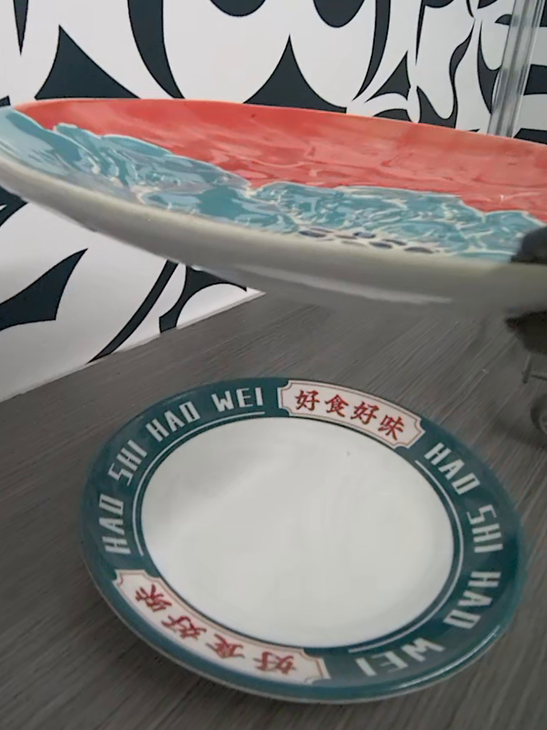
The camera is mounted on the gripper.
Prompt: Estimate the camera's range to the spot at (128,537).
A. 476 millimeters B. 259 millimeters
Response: B. 259 millimeters

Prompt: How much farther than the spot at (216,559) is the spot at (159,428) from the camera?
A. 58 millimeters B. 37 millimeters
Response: A. 58 millimeters

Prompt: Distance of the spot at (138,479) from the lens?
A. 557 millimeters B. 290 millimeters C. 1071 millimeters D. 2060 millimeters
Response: B. 290 millimeters

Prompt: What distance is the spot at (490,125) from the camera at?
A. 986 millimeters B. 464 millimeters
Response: A. 986 millimeters

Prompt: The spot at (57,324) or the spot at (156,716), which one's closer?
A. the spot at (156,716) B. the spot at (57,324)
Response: A. the spot at (156,716)

